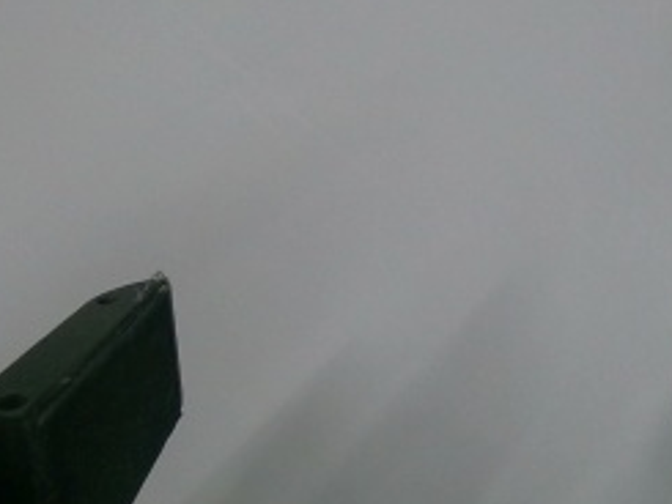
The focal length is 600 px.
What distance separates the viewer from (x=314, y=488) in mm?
126

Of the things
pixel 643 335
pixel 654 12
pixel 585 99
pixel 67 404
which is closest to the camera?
pixel 67 404

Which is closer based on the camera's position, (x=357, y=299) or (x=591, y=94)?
(x=357, y=299)

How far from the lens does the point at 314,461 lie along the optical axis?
129mm

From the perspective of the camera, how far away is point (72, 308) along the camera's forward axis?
15.4cm

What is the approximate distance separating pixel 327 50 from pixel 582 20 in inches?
3.57

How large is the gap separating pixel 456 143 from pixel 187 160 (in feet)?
0.26

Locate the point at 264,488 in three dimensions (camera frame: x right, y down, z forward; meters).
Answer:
(-0.015, 0.051, 0.127)

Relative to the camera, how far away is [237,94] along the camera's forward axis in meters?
0.19

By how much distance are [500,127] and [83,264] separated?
0.13 meters

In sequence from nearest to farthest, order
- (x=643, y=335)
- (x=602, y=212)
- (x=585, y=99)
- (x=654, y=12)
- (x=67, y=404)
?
(x=67, y=404) → (x=643, y=335) → (x=602, y=212) → (x=585, y=99) → (x=654, y=12)

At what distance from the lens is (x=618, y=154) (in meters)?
0.17

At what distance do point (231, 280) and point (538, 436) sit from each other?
84 mm

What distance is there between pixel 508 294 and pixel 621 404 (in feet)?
0.12

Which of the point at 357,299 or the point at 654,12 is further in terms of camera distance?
the point at 654,12

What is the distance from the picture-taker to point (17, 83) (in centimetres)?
20.3

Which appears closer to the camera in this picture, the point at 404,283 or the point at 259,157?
the point at 404,283

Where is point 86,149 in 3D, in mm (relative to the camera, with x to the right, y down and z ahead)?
(-75, -31, 185)

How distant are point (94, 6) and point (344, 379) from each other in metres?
0.17

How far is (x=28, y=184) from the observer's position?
0.18 m

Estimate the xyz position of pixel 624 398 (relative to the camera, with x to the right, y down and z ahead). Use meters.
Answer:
(0.067, 0.034, 0.133)

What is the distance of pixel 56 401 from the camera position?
64 millimetres

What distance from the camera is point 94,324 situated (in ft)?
0.26
